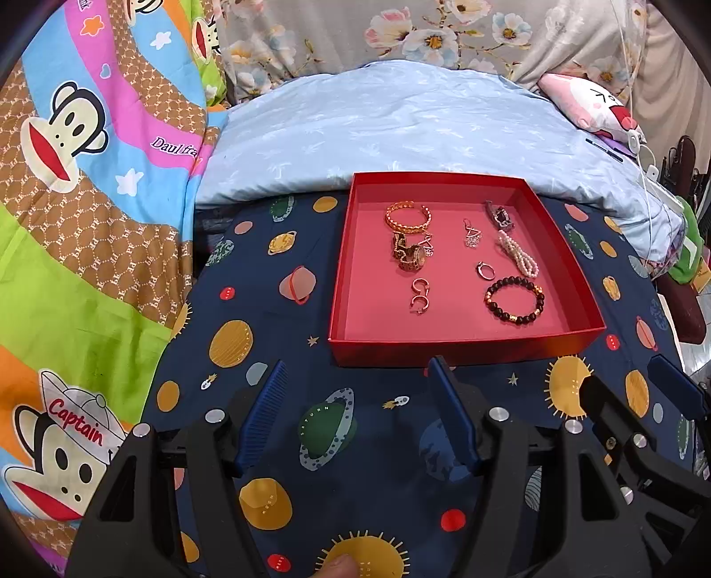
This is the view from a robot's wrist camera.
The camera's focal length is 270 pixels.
Query: Determine whether the spot at (x=126, y=263) or the light blue quilt at pixel (x=400, y=129) is closer to the camera.
Result: The spot at (x=126, y=263).
Query: Tell me the distance between the spot at (x=569, y=185) and the gold watch at pixel (x=409, y=257).
Result: 33.9 cm.
